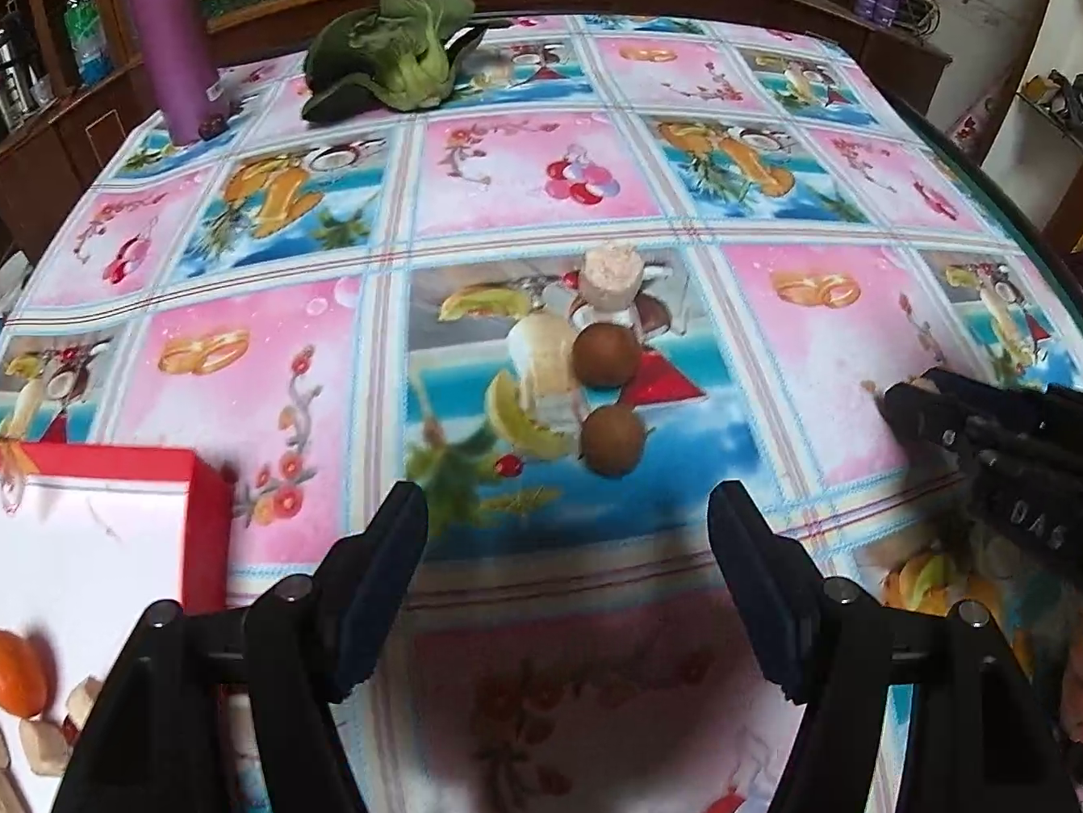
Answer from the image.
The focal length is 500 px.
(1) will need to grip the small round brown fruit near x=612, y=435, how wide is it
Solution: 19mm.
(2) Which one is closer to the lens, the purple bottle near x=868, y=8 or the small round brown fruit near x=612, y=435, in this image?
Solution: The small round brown fruit.
